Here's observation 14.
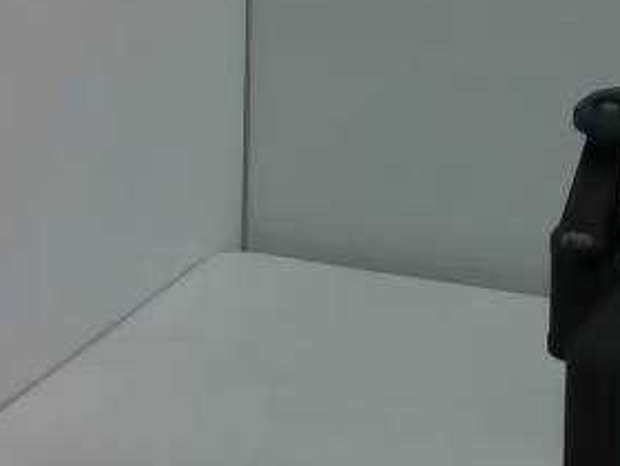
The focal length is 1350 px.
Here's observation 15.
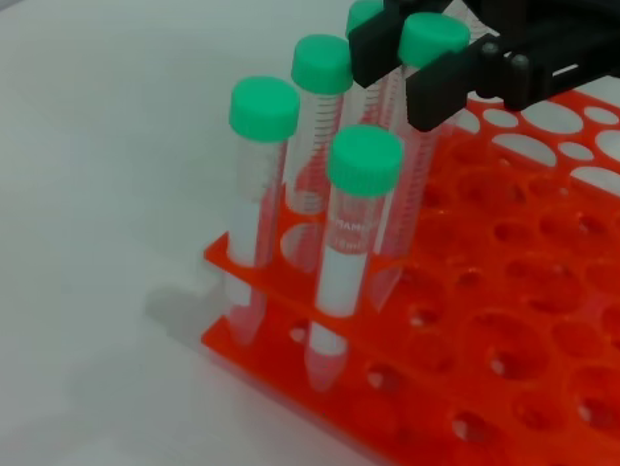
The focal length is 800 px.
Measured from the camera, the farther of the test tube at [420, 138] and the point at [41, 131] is the point at [41, 131].
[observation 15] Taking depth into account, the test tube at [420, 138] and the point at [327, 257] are 5 centimeters apart.
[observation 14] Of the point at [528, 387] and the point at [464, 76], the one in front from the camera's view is the point at [528, 387].
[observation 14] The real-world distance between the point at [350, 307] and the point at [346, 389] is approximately 11 centimeters.
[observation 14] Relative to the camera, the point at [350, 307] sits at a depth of 77 centimeters.
